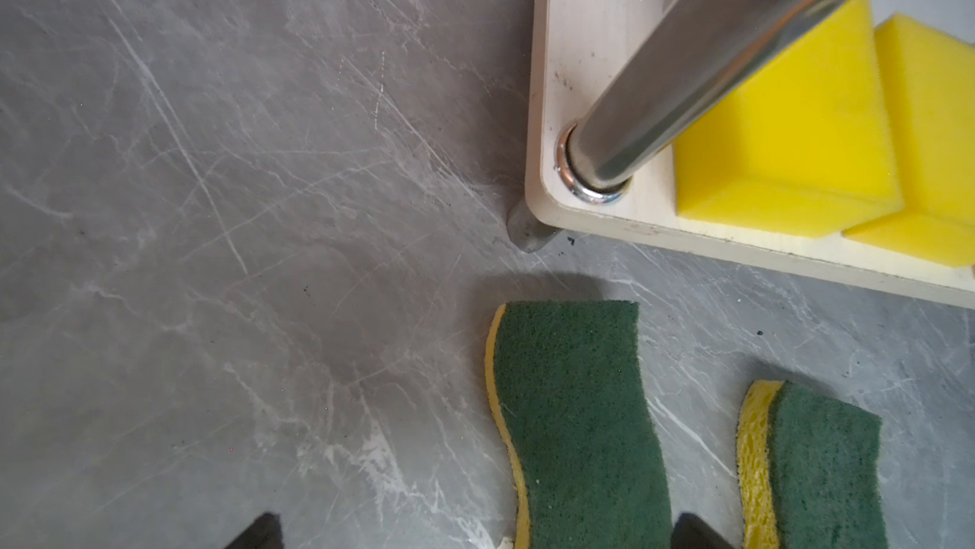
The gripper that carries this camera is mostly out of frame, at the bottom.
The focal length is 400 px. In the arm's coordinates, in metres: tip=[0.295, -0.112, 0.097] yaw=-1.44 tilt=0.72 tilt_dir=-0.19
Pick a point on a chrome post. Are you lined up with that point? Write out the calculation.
Chrome post: pixel (697, 69)
Where the gripper would land if it went straight down: (421, 476)
Error right in the image ≈ 0.043 m
Error up in the image ≈ 0.099 m
Image right, in the arm's axes = (cos(yaw), sin(yaw)) = (cos(-1.44), sin(-1.44)) = (0.130, -0.991)
Image up, in the arm's axes = (-sin(yaw), cos(yaw)) = (0.991, 0.130)
Move = error right * image right + error up * image up = 0.043 * (0.130, -0.991) + 0.099 * (0.991, 0.130) = (0.104, -0.030) m
New position = tip + move = (0.295, -0.112) + (0.104, -0.030) = (0.399, -0.142) m
Distance to move = sqrt(0.104^2 + (-0.030)^2) = 0.108 m
Lined up (within 0.02 m)? 0.108 >= 0.02, so no
